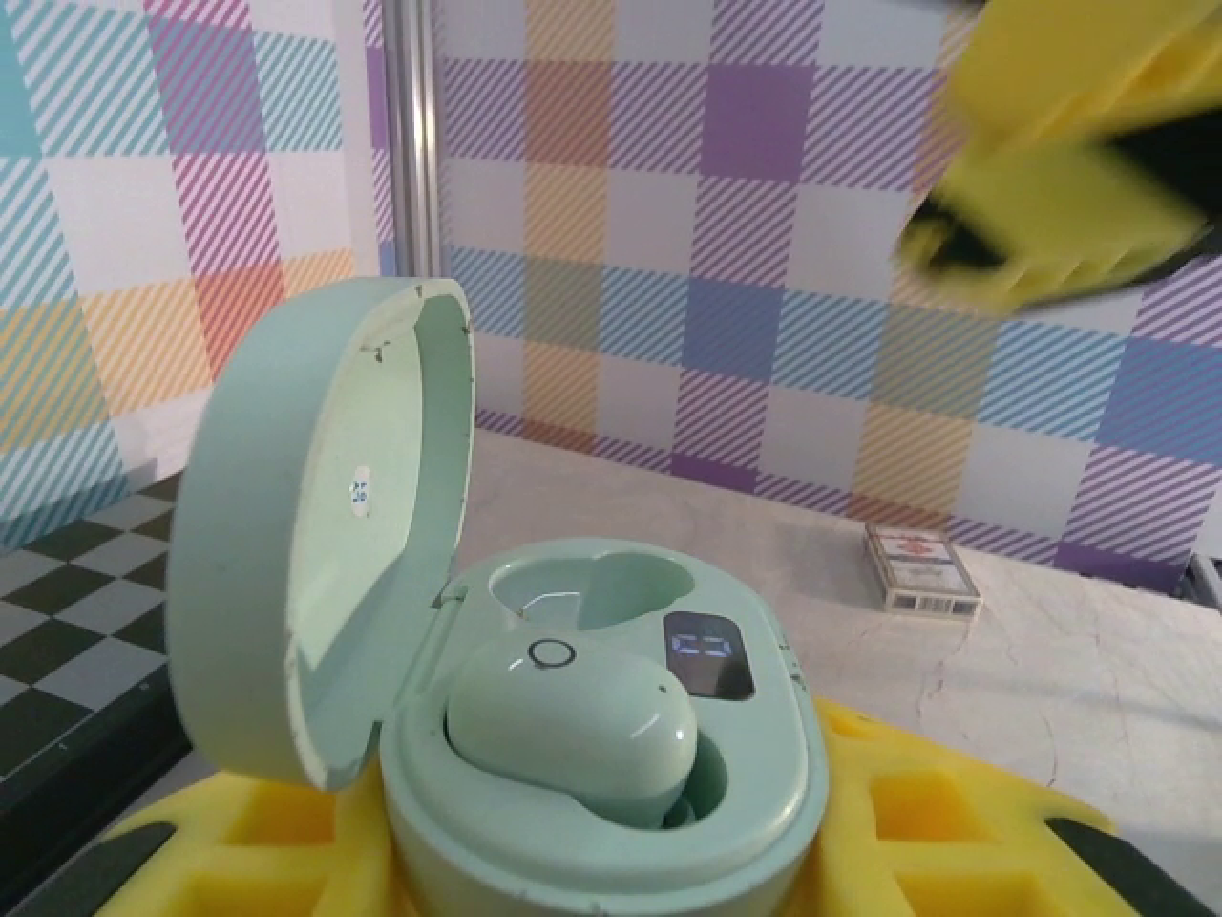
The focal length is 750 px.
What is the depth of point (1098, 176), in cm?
16.8
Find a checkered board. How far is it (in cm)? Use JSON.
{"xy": [83, 600], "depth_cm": 40.1}
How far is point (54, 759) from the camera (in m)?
0.30
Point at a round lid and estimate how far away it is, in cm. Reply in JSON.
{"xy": [379, 419], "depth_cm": 8.2}
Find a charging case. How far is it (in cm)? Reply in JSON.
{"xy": [319, 619], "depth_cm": 7.2}
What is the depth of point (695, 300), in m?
0.69
